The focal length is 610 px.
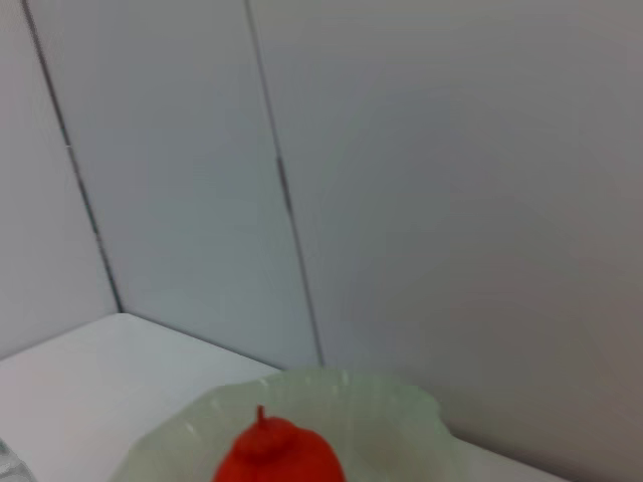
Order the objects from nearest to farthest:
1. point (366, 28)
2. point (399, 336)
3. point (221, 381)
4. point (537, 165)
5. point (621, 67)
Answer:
point (621, 67), point (537, 165), point (366, 28), point (399, 336), point (221, 381)

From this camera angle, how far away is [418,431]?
405 mm

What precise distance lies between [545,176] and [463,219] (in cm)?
6.3

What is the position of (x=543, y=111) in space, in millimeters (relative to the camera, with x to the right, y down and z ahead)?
(114, -69, 325)

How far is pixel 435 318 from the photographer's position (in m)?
0.43

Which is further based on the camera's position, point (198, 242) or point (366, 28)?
point (198, 242)

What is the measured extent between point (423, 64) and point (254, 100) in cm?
17.2

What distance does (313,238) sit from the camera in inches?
19.72

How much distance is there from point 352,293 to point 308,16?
21.1cm

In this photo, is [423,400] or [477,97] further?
[423,400]

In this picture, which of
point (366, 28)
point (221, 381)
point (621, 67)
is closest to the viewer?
point (621, 67)

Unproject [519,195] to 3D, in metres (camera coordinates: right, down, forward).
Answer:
(0.110, -0.027, 0.352)

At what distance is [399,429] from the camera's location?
421 millimetres

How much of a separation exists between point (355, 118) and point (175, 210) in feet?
0.97

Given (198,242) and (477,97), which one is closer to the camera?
(477,97)

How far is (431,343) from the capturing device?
1.460ft

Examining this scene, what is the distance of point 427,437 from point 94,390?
38.8 cm

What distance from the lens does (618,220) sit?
1.039 feet

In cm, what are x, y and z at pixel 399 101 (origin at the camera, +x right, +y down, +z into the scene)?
(4.6, -9.0, 39.0)

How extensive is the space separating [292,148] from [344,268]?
0.10m

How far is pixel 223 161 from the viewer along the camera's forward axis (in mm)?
556

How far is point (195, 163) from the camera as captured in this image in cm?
59.1

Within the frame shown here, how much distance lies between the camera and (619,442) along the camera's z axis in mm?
362
